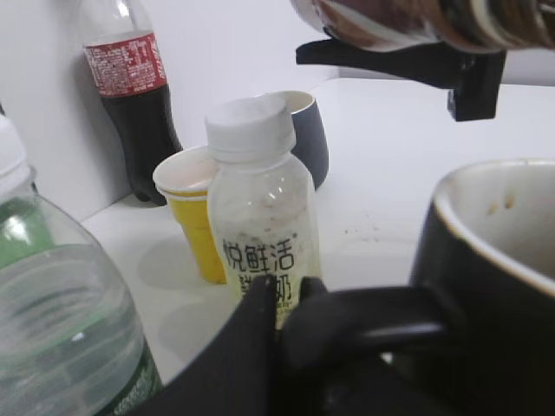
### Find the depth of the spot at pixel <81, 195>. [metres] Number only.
0.420

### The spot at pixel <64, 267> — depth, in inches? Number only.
5.3

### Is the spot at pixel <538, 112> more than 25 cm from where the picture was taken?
Yes.

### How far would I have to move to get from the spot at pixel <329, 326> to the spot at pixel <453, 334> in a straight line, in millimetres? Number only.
20

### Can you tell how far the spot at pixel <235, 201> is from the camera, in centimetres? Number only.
19.4

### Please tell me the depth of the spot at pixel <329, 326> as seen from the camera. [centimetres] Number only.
7.3

